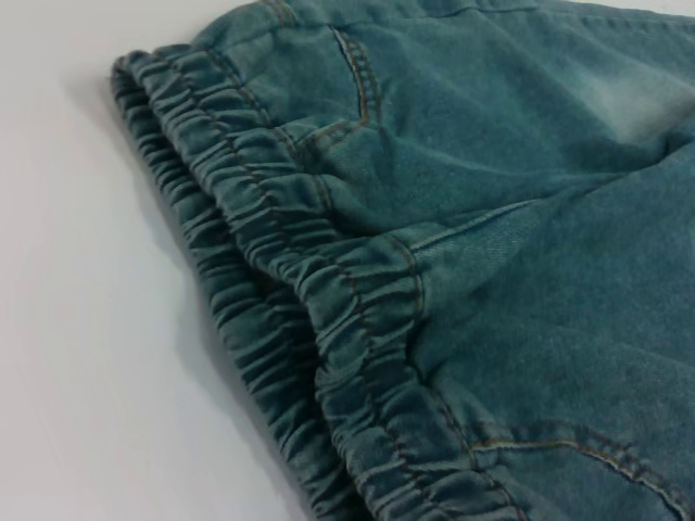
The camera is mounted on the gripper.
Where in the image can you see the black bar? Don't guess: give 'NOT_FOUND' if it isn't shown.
NOT_FOUND
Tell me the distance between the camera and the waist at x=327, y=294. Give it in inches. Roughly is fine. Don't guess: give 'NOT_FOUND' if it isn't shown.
Roughly 9 inches
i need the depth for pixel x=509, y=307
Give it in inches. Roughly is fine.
Roughly 11 inches
